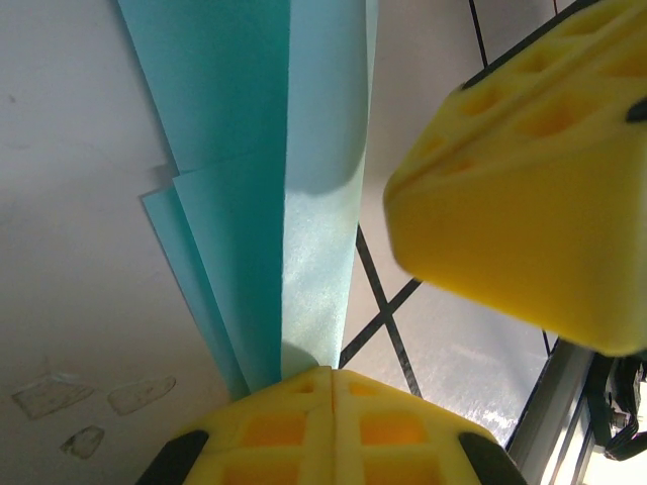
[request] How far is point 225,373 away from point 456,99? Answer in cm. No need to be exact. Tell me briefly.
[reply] distance from point 225,373 to point 456,99 is roughly 7 centimetres
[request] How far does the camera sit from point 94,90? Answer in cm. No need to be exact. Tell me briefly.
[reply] The estimated depth of point 94,90 from the camera is 7 centimetres.
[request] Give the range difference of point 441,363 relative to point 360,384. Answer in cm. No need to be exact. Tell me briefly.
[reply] With point 360,384 set to zero depth, point 441,363 sits at 6 centimetres.
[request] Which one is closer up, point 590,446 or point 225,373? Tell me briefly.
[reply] Of point 590,446 and point 225,373, the lower depth value goes to point 225,373.
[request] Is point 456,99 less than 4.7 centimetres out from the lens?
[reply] Nope.
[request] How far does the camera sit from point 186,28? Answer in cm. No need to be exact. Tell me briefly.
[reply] In this image, the depth of point 186,28 is roughly 7 centimetres.
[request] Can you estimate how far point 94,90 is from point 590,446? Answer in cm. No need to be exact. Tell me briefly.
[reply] Taking depth into account, point 590,446 and point 94,90 are 33 centimetres apart.
